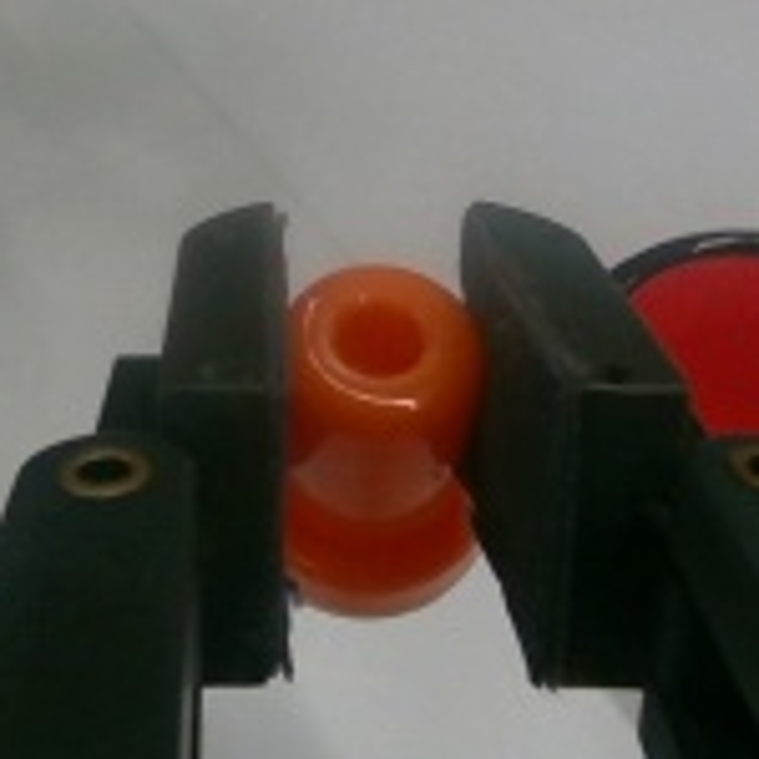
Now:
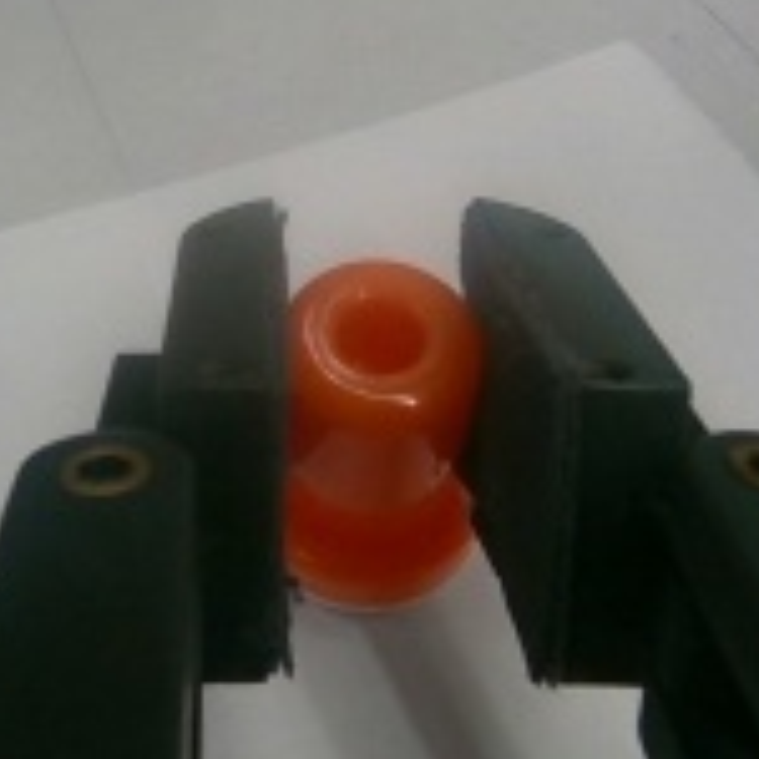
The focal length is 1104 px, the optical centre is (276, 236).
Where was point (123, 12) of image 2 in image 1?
out of view
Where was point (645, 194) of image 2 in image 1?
hidden
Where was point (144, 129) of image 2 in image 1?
[3, 469]
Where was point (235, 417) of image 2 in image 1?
on the gripper
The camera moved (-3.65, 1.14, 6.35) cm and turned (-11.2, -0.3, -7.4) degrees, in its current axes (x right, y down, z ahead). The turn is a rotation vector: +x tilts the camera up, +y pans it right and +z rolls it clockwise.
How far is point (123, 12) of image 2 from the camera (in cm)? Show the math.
Match in image 1: out of view, so can't triangulate
Estimated depth ≈ 17.3 cm
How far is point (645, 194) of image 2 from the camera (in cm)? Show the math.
Match in image 1: hidden, so can't triangulate
Estimated depth ≈ 14.6 cm
